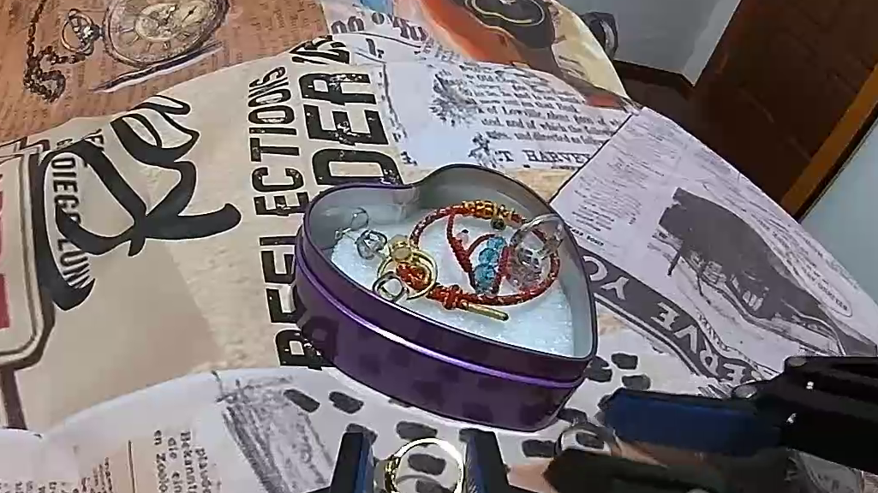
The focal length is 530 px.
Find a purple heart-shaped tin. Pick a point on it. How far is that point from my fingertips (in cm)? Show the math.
Where the fingertips would meet: pixel (421, 455), depth ≈ 13.1 cm
Purple heart-shaped tin: pixel (421, 358), depth ≈ 14.9 cm
Forward = object depth − fingertip depth = 14.9 − 13.1 = 1.8 cm
Right of the fingertips ≈ 0.0 cm
Down from the fingertips ≈ -2.3 cm
Distance = √(forward² + right² + down²) = √(1.8² + 0.0² + (-2.3)²) = 2.9 cm
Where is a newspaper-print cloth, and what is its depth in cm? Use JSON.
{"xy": [122, 315], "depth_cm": 16.5}
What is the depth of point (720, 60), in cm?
175.7
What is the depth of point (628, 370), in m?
0.194
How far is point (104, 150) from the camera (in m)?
0.225
